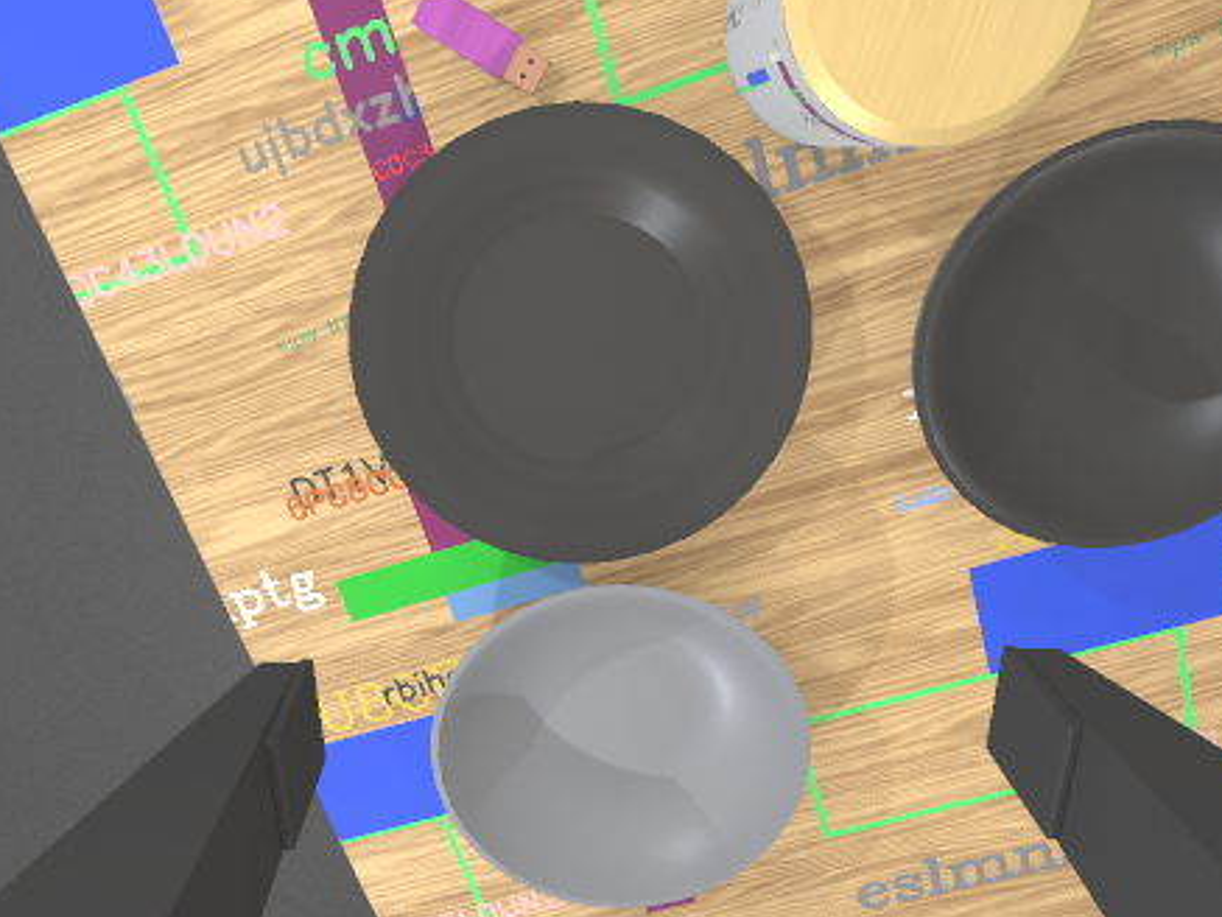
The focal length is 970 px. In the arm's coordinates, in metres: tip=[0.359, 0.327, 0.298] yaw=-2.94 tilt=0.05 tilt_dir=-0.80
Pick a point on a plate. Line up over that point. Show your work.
Plate: at (580, 331)
Going straight down, the gripper lands at: (606, 325)
Error right in the image: about -0.010 m
Error up in the image: about -0.002 m
Image right, in the arm's axes = (cos(yaw), sin(yaw)) = (cos(-2.94), sin(-2.94)) = (-0.980, -0.200)
Image up, in the arm's axes = (-sin(yaw), cos(yaw)) = (0.200, -0.980)
Move = error right * image right + error up * image up = -0.010 * (-0.980, -0.200) + (-0.002) * (0.200, -0.980) = (0.009, 0.004) m
Target = tip + move = (0.359, 0.327) + (0.009, 0.004) = (0.368, 0.331) m
Distance to move = sqrt(0.009^2 + 0.004^2) = 0.010 m
Lined up before moving (within 0.02 m)? 0.010 < 0.02, so yes
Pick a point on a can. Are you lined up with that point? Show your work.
Can: at (904, 46)
Going straight down, the gripper lands at: (606, 325)
Error right in the image: about 0.068 m
Error up in the image: about 0.082 m
Image right, in the arm's axes = (cos(yaw), sin(yaw)) = (cos(-2.94), sin(-2.94)) = (-0.980, -0.200)
Image up, in the arm's axes = (-sin(yaw), cos(yaw)) = (0.200, -0.980)
Move = error right * image right + error up * image up = 0.068 * (-0.980, -0.200) + 0.082 * (0.200, -0.980) = (-0.050, -0.094) m
Target = tip + move = (0.359, 0.327) + (-0.050, -0.094) = (0.309, 0.233) m
Distance to move = sqrt((-0.050)^2 + (-0.094)^2) = 0.106 m
Lined up (within 0.02 m)? 0.106 >= 0.02, so no
